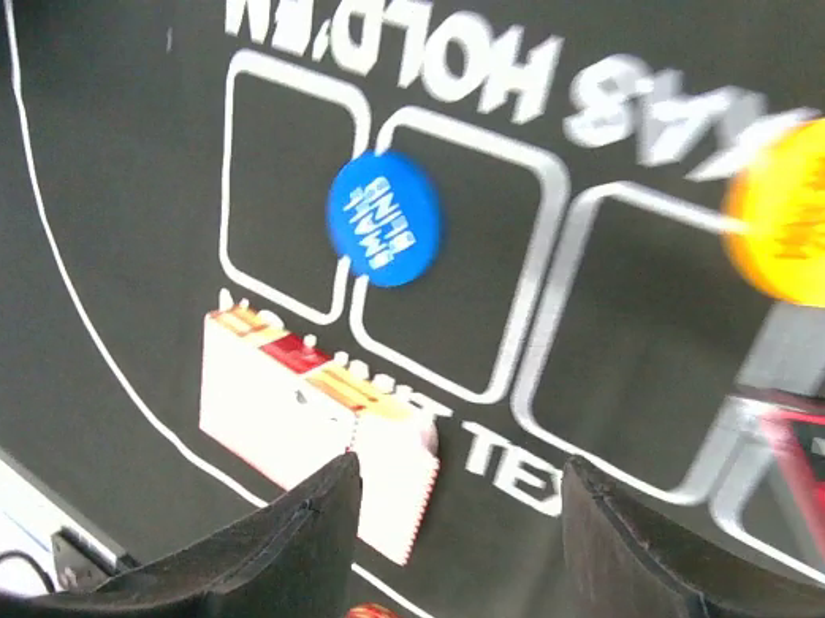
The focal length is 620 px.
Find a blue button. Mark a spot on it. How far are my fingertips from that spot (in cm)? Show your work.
Where the fingertips would meet: pixel (458, 469), depth: about 14.9 cm
Blue button: pixel (385, 222), depth: about 23.2 cm
Ahead = object depth - fingertip depth = 23.2 - 14.9 = 8.3 cm
Right of the fingertips: about -2.8 cm
Down from the fingertips: about -8.1 cm
Distance = sqrt(ahead^2 + right^2 + down^2) = sqrt(8.3^2 + (-2.8)^2 + (-8.1)^2) = 11.9 cm
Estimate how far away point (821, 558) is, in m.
0.197
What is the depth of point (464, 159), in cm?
21.0
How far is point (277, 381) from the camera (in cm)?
26.7
